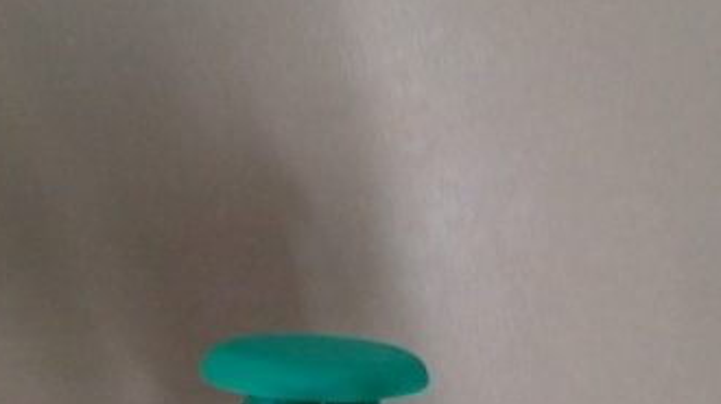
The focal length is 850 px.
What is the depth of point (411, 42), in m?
0.244
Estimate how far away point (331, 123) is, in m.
0.248
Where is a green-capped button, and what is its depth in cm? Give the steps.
Location: (304, 383)
Endpoints: (210, 384), (427, 384)
Size in pixels = 427 - 210 = 217 px
True size: about 3.5 cm
Distance = focal length * true size / size in pixels = 850 * 3.5 / 217 = 13.7 cm
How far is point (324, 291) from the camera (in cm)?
25.9
